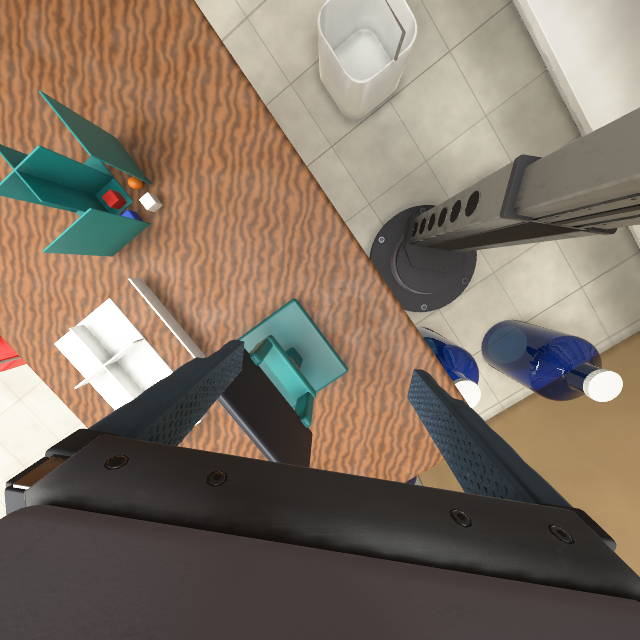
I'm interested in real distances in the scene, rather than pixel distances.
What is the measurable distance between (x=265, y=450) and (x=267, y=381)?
102mm

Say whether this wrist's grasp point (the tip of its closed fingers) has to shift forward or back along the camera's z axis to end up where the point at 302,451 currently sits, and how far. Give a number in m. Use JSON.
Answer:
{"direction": "forward", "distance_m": 0.116}

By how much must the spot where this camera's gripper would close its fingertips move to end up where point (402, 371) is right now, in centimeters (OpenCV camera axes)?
(15.9, 6.5, 32.9)

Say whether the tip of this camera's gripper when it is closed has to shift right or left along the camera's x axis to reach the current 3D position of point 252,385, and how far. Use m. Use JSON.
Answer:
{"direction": "left", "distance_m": 0.084}

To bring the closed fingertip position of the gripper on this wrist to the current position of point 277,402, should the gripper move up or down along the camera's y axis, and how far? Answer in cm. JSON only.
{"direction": "down", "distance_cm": 6.8}

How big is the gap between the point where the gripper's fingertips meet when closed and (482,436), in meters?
0.109

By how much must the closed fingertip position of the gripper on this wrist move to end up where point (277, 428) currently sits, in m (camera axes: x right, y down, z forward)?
(-0.053, 0.085, 0.099)

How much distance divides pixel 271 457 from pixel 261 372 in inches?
4.52

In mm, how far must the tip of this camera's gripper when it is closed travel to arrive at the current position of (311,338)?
307

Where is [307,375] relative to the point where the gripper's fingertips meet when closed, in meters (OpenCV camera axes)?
(-0.030, 0.071, 0.320)

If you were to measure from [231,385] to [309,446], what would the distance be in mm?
140

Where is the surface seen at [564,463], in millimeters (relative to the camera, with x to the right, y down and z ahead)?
(936, 549, 1023)

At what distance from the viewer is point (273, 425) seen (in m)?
0.300

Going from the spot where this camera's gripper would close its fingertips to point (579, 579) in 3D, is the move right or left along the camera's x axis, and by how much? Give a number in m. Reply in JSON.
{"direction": "right", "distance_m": 0.047}

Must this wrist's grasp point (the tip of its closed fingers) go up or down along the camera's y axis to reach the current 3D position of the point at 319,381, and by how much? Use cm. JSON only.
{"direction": "down", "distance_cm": 8.3}

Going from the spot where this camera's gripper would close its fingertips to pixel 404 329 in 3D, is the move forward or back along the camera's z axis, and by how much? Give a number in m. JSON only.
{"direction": "forward", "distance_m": 0.313}

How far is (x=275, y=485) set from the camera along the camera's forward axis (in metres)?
0.064

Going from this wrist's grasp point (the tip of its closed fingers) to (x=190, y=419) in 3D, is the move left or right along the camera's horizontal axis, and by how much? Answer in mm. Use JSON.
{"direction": "left", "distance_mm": 67}

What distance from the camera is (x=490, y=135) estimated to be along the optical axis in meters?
1.159

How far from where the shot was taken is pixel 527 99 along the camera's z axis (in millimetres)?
1130
